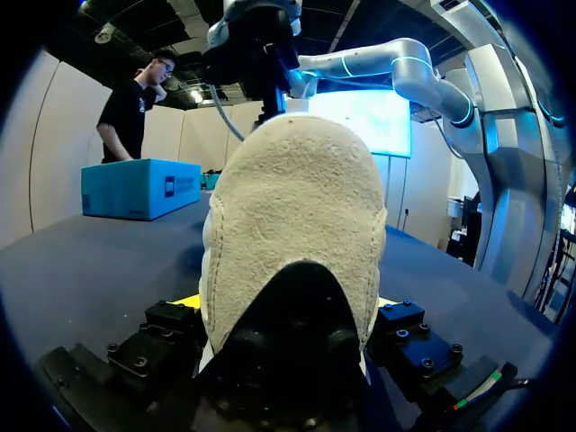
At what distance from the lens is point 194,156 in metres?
2.41

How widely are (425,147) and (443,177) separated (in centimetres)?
52.3

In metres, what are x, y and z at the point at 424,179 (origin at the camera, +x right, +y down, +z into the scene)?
(1.858, -0.548, 2.027)

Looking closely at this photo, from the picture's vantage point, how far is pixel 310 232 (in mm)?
57

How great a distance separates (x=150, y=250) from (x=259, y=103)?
2.44 metres

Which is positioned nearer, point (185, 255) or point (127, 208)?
point (185, 255)

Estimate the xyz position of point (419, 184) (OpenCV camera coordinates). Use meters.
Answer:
(1.778, -0.482, 2.048)

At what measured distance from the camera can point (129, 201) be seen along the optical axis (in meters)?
0.33

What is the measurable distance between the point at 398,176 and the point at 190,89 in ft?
16.61

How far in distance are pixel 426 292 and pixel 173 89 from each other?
5.70 metres

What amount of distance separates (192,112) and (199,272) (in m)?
3.00

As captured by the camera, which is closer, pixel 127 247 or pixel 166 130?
pixel 127 247

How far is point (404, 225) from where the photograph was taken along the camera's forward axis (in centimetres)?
216.6

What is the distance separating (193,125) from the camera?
2.33m

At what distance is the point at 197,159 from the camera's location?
2422 mm

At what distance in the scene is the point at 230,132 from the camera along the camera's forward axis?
2302 mm

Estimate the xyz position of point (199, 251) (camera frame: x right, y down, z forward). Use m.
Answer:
(-0.121, 0.044, 0.243)

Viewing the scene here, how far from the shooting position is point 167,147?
2.19 metres

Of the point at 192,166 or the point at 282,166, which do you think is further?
the point at 192,166

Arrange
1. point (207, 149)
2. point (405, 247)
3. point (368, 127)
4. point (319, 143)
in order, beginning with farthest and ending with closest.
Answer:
point (207, 149)
point (368, 127)
point (405, 247)
point (319, 143)

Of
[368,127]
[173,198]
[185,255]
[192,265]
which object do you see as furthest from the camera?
[368,127]

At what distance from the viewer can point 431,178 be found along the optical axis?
2.01 metres

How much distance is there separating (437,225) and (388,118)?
1807mm
